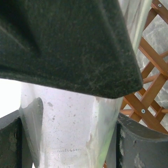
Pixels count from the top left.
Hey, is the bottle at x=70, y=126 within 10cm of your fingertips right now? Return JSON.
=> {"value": true}
